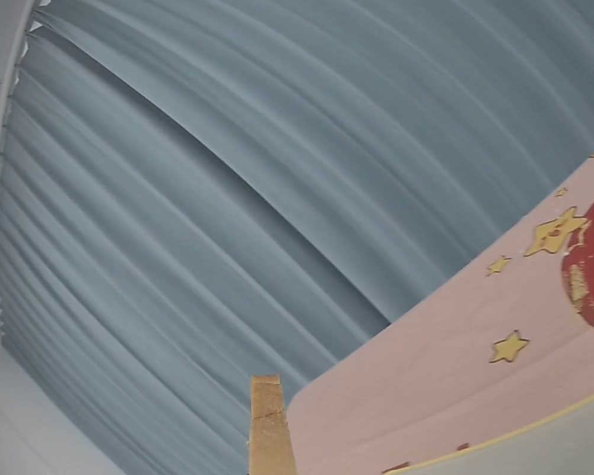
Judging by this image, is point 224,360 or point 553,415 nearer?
point 553,415

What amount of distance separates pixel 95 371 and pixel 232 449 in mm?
1129

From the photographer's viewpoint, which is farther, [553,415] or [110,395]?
[110,395]

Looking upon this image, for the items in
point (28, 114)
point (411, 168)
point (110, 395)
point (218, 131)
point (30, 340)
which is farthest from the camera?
point (30, 340)

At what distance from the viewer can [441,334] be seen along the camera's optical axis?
33.4cm

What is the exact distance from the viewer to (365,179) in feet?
3.116

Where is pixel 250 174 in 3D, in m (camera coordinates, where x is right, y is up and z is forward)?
(-0.147, 0.207, 1.017)

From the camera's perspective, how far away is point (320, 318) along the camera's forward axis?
108.5 cm

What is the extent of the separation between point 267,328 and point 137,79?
1.097 m

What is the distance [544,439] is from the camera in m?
0.125

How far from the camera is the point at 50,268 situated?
1.609 meters

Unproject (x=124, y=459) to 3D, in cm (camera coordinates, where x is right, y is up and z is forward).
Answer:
(-159.4, -194.2, 204.9)

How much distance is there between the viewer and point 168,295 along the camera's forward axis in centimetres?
132.4

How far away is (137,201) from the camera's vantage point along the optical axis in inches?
48.73

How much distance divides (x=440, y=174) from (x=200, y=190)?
79.3 centimetres

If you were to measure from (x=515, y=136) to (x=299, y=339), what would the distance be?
3.229 feet

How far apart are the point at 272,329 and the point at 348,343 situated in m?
0.311

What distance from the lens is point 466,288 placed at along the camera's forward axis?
1.248ft

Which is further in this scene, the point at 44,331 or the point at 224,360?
the point at 44,331

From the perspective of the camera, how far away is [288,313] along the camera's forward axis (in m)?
1.115

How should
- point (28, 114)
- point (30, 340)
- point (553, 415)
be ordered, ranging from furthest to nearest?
point (30, 340), point (28, 114), point (553, 415)

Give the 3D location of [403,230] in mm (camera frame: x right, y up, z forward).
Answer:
(318, 29, 924)

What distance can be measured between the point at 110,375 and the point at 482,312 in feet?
7.053
